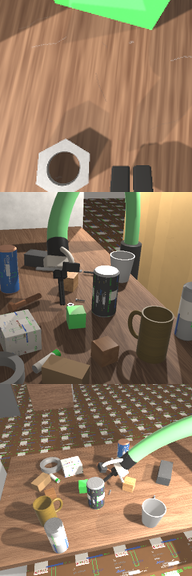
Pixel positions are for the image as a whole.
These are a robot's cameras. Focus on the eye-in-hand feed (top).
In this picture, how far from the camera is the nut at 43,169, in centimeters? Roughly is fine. 9 cm
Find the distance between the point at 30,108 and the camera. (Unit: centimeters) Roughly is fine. 11 cm
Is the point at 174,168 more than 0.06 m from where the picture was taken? yes
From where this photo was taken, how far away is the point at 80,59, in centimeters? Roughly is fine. 11 cm
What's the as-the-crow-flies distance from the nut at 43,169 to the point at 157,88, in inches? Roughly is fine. 2 in
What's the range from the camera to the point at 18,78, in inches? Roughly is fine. 4 in
